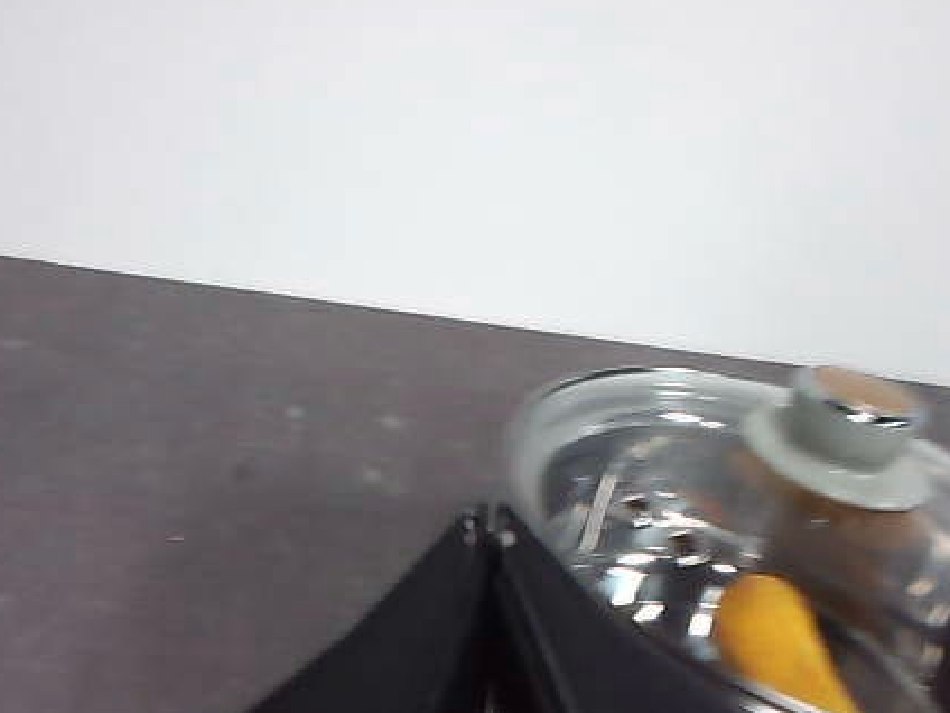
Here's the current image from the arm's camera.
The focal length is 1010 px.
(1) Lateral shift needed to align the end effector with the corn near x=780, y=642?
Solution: From here, 116 mm right.
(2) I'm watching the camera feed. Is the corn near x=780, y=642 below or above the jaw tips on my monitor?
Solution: The corn near x=780, y=642 appears below the jaw tips in the 2D image.
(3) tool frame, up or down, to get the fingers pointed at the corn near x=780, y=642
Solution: It's down in the gripper's frame.
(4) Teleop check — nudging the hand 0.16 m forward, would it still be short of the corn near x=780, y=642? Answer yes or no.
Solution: yes
